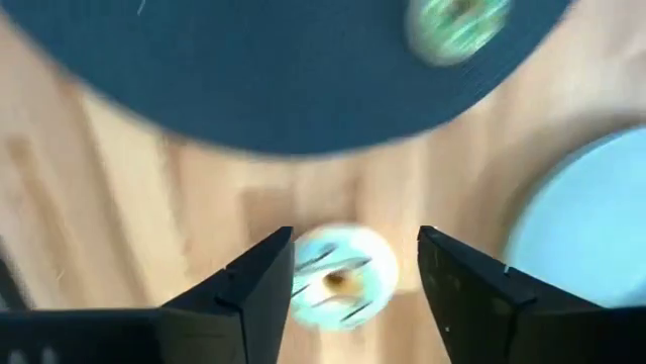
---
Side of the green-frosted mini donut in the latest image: right.
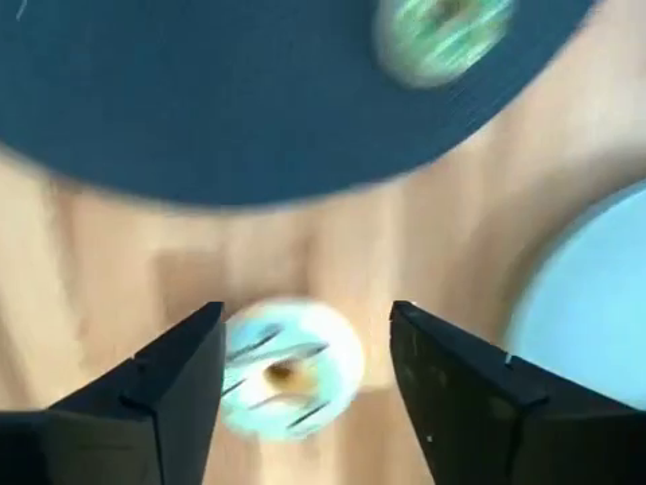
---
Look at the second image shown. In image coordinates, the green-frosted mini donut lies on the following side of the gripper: right.
